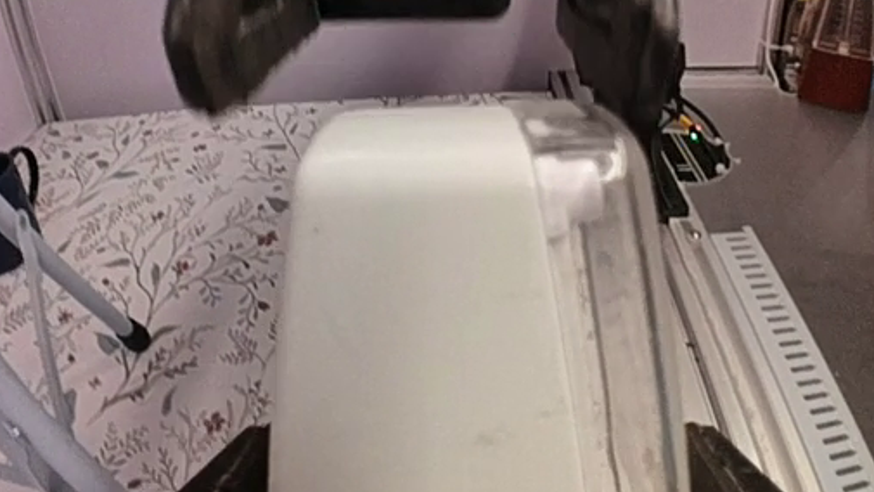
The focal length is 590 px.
fingertip plane to the stand leg at (33, 257) (cm):
12.4
the metronome at (449, 362) height off gripper centerline, wrist view (cm):
up by 3.9
side shift to align with the metronome at (449, 362) (cm):
left by 0.4
TCP lateral offset to the stand leg at (33, 257) (cm):
left by 21.7
